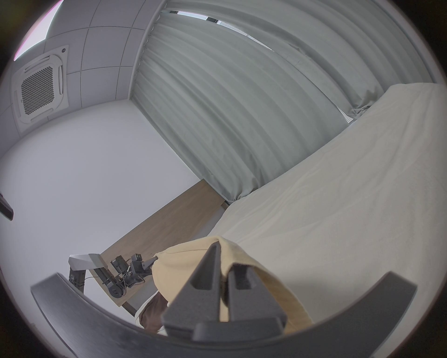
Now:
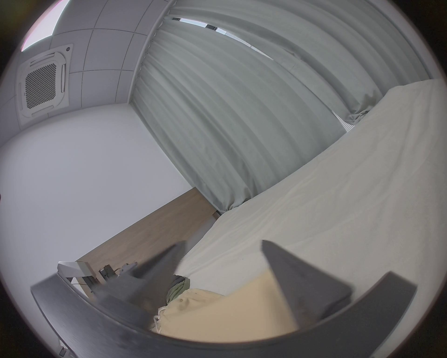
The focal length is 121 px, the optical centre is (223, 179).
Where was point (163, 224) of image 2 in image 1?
[175, 216]
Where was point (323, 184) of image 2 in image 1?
[327, 175]
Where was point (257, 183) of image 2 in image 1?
[264, 173]
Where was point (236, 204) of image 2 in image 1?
[244, 194]
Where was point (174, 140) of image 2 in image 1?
[180, 134]
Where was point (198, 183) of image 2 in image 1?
[206, 174]
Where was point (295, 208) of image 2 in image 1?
[303, 196]
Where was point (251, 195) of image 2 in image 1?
[259, 185]
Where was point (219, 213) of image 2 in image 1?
[228, 203]
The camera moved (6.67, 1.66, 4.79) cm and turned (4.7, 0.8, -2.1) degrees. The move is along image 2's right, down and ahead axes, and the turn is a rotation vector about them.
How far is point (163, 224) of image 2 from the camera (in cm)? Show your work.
Same point in image 1: (175, 216)
Lens distortion: too large to triangulate
Estimated depth ≈ 100.4 cm
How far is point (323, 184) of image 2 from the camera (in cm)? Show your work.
Same point in image 1: (327, 175)
Lens distortion: too large to triangulate
Estimated depth ≈ 38.7 cm
